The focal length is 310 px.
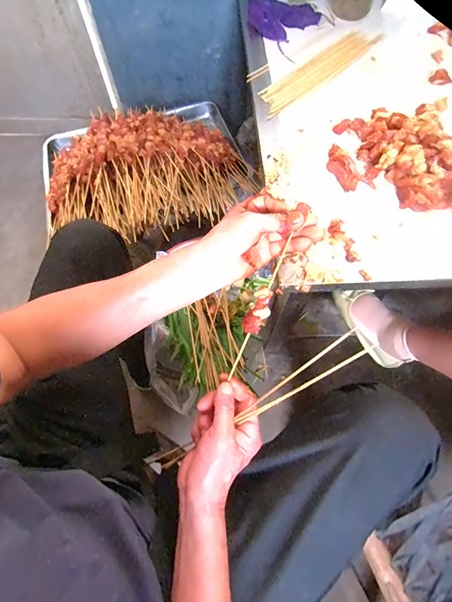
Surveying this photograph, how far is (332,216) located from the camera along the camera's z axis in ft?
1.349

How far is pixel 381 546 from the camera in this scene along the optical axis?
484mm

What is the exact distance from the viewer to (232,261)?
33.9 cm

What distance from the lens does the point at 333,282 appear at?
377 mm

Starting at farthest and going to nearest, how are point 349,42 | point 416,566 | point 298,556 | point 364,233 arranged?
point 349,42
point 416,566
point 364,233
point 298,556

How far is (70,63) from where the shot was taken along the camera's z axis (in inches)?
37.34

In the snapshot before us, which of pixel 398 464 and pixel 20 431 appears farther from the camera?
pixel 20 431

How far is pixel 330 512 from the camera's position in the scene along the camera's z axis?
1.096 ft

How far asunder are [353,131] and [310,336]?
0.426 metres

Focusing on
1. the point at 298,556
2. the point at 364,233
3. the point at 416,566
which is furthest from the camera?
the point at 416,566

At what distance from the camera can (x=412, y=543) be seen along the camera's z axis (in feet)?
1.585

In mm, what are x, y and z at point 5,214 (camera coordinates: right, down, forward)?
(-743, -307, 991)

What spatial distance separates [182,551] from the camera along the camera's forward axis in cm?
33.9

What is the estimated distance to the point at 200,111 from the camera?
2.537 ft

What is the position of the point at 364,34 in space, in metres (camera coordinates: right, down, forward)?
(0.285, -0.553, 0.565)

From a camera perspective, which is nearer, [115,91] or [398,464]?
[398,464]

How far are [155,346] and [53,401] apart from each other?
0.213 m

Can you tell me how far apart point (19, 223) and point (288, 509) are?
42.88 inches

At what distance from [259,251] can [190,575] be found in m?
0.319

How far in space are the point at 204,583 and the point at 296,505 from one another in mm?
105

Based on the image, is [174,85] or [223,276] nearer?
[223,276]

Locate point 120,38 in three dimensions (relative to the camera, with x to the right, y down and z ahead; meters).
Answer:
(-0.323, -0.813, 0.825)

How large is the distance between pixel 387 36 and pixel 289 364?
75.6 centimetres
